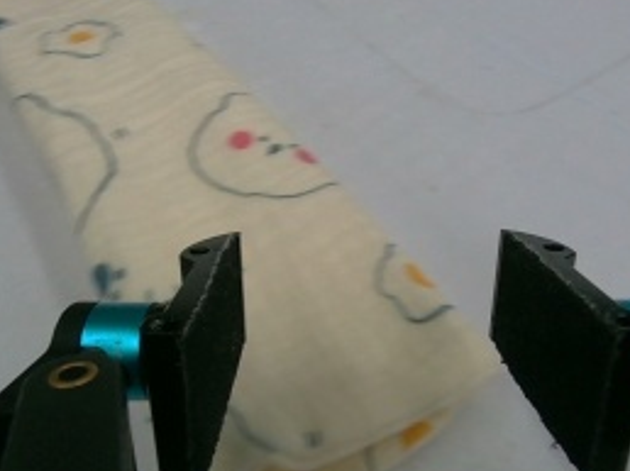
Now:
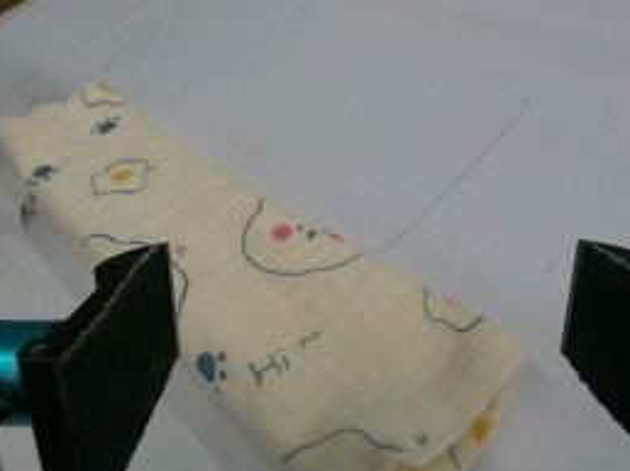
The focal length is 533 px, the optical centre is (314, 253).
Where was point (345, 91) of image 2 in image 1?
out of view
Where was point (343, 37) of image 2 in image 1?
out of view
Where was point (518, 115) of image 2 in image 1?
out of view
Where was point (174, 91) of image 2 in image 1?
out of view
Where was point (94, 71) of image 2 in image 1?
out of view
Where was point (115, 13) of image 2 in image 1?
out of view
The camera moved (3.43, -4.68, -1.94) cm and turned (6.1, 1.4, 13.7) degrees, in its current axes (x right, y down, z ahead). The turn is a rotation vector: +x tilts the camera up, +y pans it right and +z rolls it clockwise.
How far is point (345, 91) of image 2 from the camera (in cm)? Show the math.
Match in image 1: out of view, so can't triangulate
Depth by eye ≈ 29.2 cm
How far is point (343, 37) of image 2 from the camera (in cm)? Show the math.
Match in image 1: out of view, so can't triangulate
Depth by eye ≈ 32.7 cm
